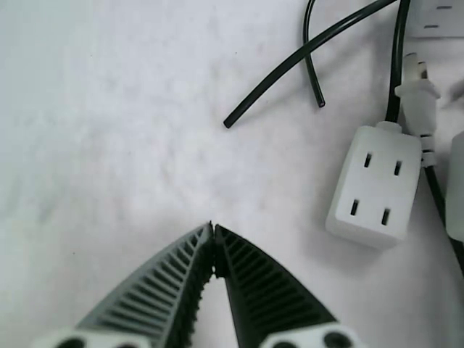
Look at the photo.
Would a line sliding down from the top of the photo reach the plug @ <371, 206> before the white outlet block @ <433, 18>?
Answer: No
If this photo were rotated 180 degrees, would the plug end up right of centre?
Answer: No
Is a rightward sweep from the image centre the one that risks meeting the white outlet block @ <433, 18>?
Answer: Yes
